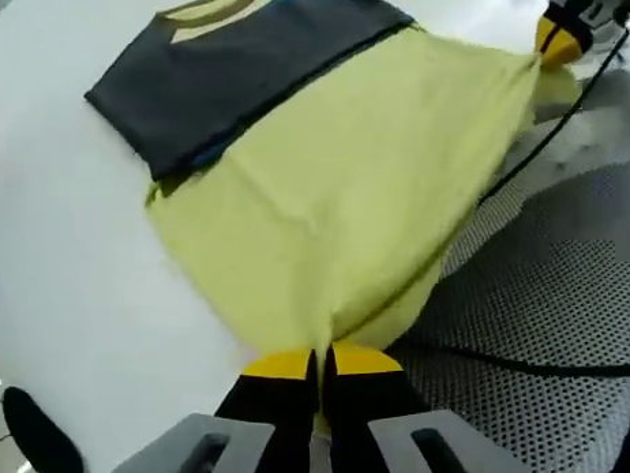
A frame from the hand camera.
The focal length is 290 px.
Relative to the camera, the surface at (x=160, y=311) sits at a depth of 0.17 m.
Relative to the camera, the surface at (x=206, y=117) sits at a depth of 0.19 m.
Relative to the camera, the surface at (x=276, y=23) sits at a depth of 0.23 m.
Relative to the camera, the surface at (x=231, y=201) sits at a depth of 0.18 m.
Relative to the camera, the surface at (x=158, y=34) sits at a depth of 0.21 m.
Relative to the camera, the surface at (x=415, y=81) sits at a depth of 0.22 m.
